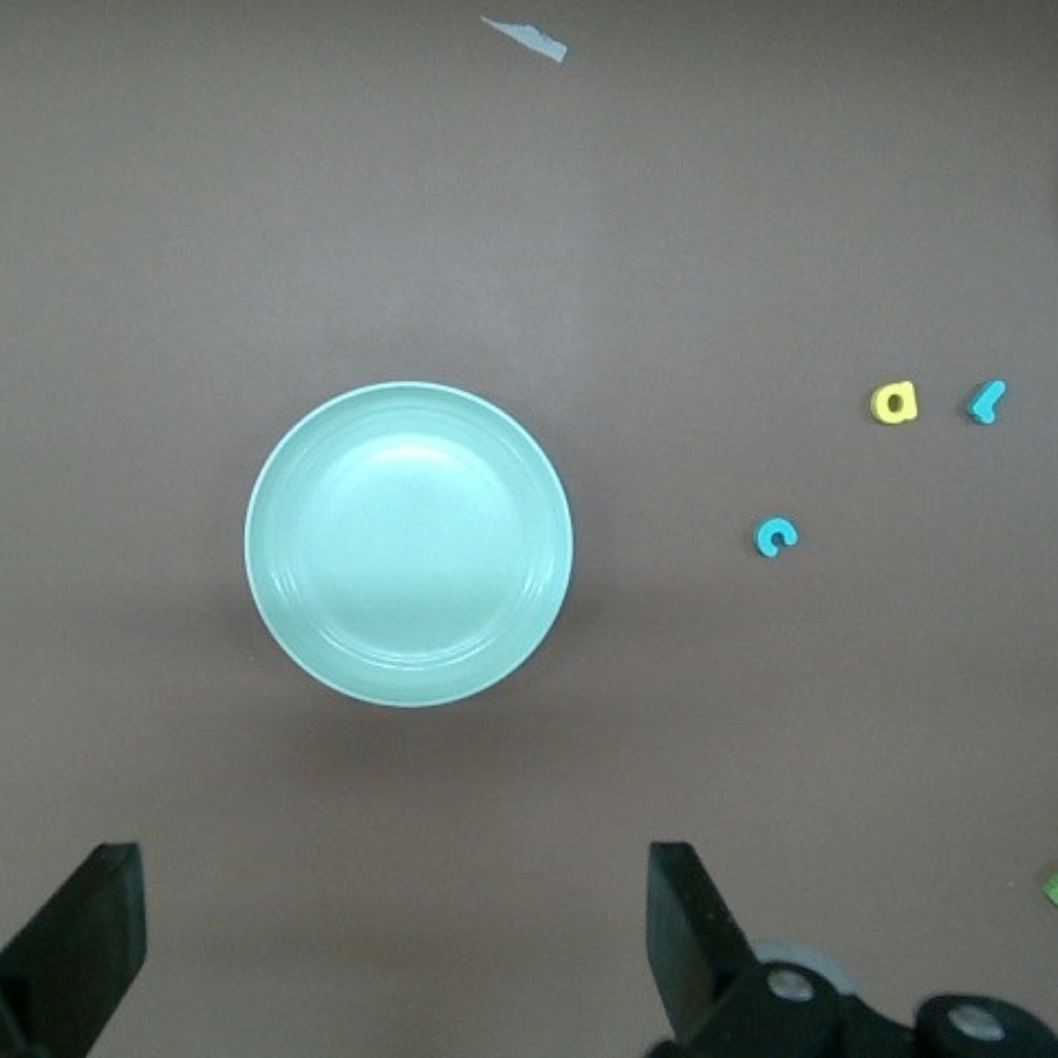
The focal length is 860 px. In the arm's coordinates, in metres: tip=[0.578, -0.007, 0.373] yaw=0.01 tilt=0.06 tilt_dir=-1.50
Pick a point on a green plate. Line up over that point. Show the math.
Green plate: at (408, 527)
Going straight down, the gripper lands at: (434, 549)
Error right in the image ~ -0.016 m
Error up in the image ~ 0.013 m
Image right, in the arm's axes = (cos(yaw), sin(yaw)) = (cos(0.01), sin(0.01)) = (1.000, 0.010)
Image up, in the arm's axes = (-sin(yaw), cos(yaw)) = (-0.010, 1.000)
Move = error right * image right + error up * image up = -0.016 * (1.000, 0.010) + 0.013 * (-0.010, 1.000) = (-0.016, 0.013) m
Target = tip + move = (0.578, -0.007) + (-0.016, 0.013) = (0.562, 0.006) m
Distance to move = sqrt((-0.016)**2 + 0.013**2) = 0.021 m
Already lined up (within 0.02 m)? 0.021 >= 0.02, so no
